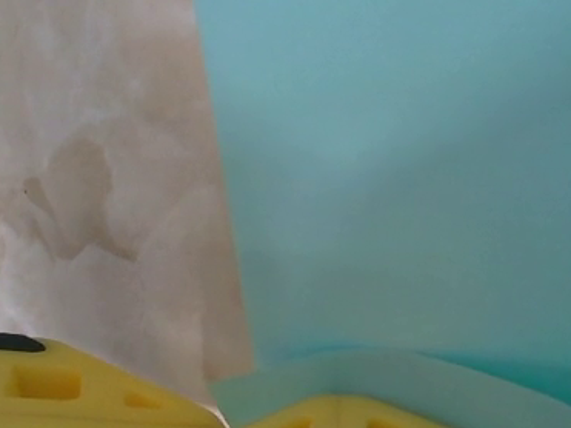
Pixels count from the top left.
[request] Can you tell how far the sheet near (510, 99) is from the camera? Answer in cm. Number only.
[reply] 6.6
[request] How far away from the viewer does the surface at (228, 356) sit? Answer in cm. Number only.
[reply] 11.1
[request] What is the true 3D distance from the surface at (228, 356) to the sheet near (510, 99)? Answer in cm. Number only.
[reply] 6.9
[request] how far away is the surface at (234, 302) from the camera in this shot
Answer in cm. Number only.
[reply] 10.7
[request] How far into the scene is the surface at (231, 231), counting from the camera? Answer in cm. Number only.
[reply] 10.4
